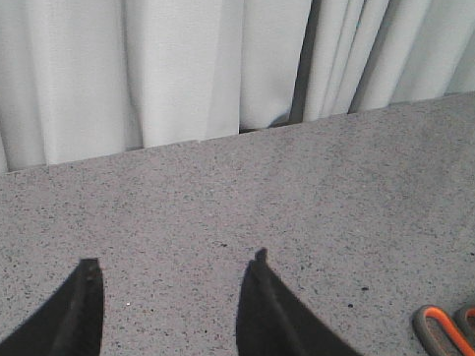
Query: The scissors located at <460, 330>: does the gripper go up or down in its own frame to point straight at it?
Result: Down.
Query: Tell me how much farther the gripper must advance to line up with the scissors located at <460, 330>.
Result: 224 millimetres forward.
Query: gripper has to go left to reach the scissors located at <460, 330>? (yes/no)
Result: no
